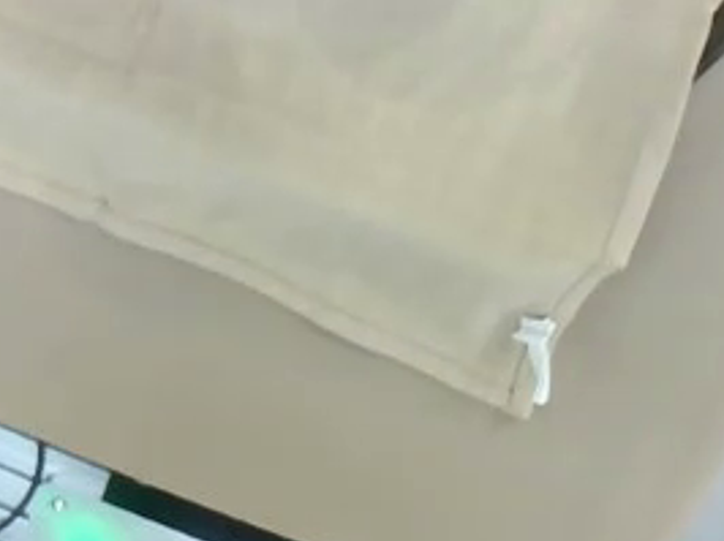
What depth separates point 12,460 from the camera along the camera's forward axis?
596 mm

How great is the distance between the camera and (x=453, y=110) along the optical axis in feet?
1.201

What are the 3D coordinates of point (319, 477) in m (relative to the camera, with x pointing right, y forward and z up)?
(-0.019, 0.430, -0.091)

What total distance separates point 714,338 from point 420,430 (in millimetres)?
134

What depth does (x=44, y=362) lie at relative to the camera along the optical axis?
0.415 m

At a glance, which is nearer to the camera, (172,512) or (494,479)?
(494,479)

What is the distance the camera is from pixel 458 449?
42.6 centimetres

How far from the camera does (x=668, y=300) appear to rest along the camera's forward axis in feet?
1.320

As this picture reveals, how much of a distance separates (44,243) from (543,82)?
21.2 cm

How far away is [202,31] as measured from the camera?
14.15 inches

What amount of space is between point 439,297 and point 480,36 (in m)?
0.106

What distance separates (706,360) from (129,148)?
0.258 metres

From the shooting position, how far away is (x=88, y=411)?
0.422m

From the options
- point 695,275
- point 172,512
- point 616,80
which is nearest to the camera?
point 616,80

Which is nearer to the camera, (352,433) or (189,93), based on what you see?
(189,93)

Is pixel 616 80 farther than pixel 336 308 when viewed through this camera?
No

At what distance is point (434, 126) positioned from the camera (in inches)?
14.48

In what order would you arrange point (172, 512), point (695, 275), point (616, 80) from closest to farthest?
point (616, 80) → point (695, 275) → point (172, 512)

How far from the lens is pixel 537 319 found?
0.396 m

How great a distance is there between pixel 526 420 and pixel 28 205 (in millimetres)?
231

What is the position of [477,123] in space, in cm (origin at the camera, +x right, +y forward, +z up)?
(4.3, 36.7, 5.5)

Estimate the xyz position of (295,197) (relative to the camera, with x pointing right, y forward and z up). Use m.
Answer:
(-0.026, 0.378, 0.028)

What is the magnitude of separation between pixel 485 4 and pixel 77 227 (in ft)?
0.611
